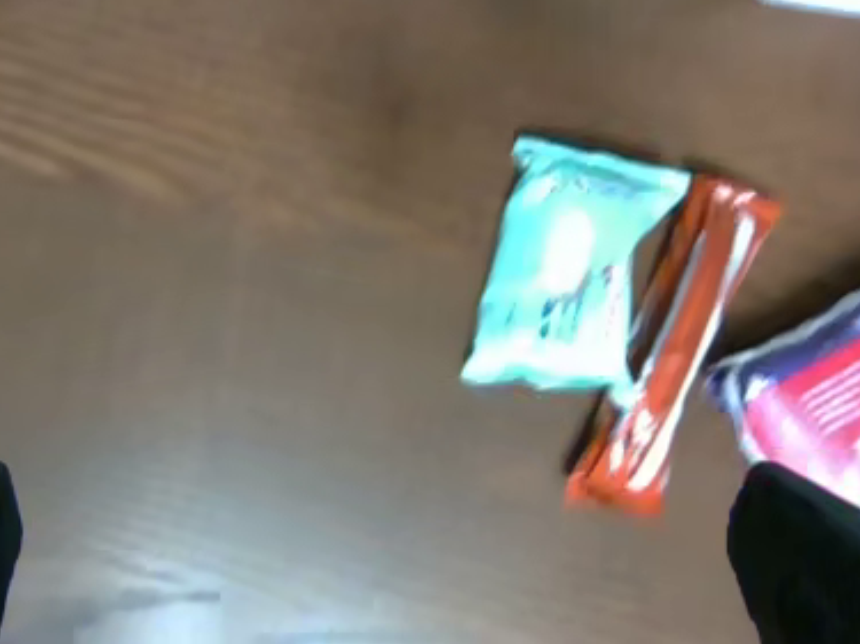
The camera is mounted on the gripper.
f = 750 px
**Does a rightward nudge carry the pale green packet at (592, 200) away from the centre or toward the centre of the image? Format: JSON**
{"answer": "away from the centre"}

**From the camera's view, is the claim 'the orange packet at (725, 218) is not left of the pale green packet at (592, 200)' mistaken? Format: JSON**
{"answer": "no"}

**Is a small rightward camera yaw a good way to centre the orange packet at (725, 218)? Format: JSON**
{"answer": "yes"}

